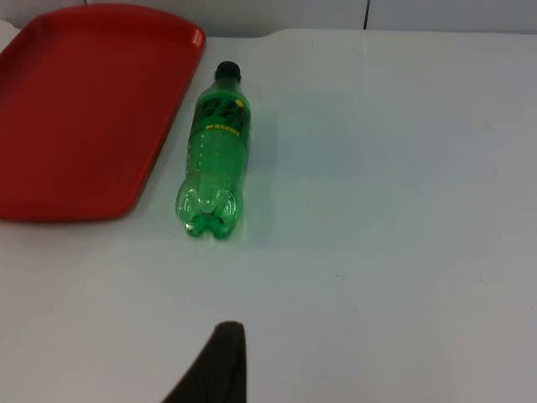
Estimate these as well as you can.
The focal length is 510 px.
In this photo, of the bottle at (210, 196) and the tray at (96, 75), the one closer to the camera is the bottle.
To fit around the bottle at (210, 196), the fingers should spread 5.9 cm.
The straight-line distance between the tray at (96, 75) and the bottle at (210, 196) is 30.2 cm.
